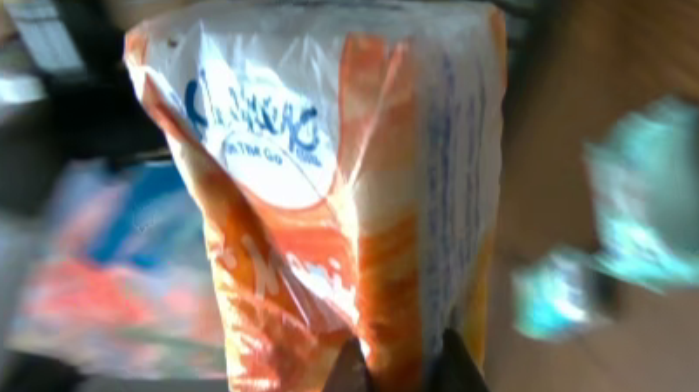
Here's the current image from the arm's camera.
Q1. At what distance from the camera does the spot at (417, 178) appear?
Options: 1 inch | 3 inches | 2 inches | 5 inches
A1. 3 inches

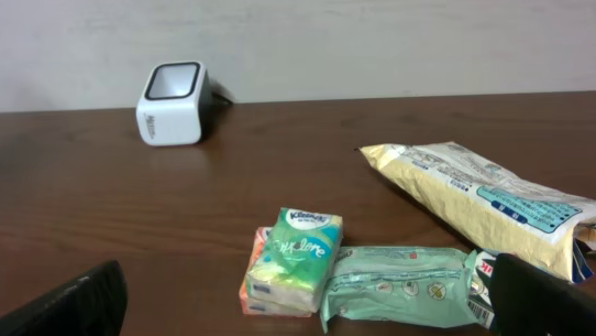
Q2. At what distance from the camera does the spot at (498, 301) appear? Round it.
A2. 3 inches

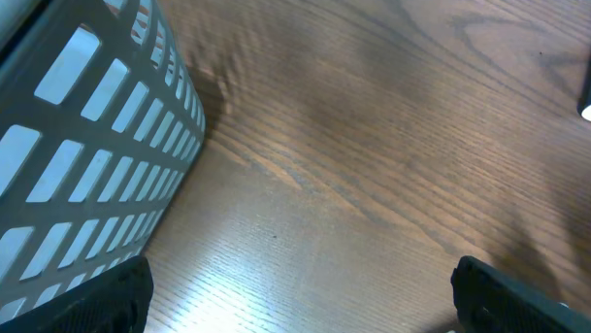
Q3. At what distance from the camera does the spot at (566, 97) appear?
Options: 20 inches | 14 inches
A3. 14 inches

